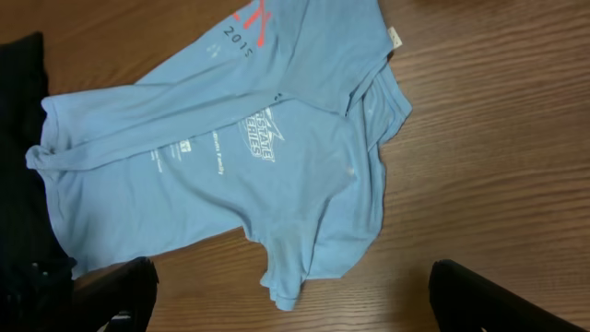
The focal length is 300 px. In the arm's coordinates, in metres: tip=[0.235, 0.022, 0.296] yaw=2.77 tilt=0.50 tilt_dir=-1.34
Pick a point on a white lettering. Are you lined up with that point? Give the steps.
White lettering: pixel (261, 129)
Spot straight below the gripper: (362, 187)
Offset right in the image ≈ -0.144 m
Offset up in the image ≈ 0.078 m
Image right, in the arm's axes = (cos(yaw), sin(yaw)) = (cos(2.77), sin(2.77)) = (-0.932, 0.363)
Image up, in the arm's axes = (-sin(yaw), cos(yaw)) = (-0.363, -0.932)
Move = offset right · image right + offset up · image up = -0.144 · (-0.932, 0.363) + 0.078 · (-0.363, -0.932) = (0.106, -0.125) m
Target = tip + move = (0.235, 0.022) + (0.106, -0.125) = (0.341, -0.103) m
Length of the move = √(0.106² + (-0.125)²) = 0.164 m
Lined up (within 0.02 m)? 0.164 ≥ 0.02, so no
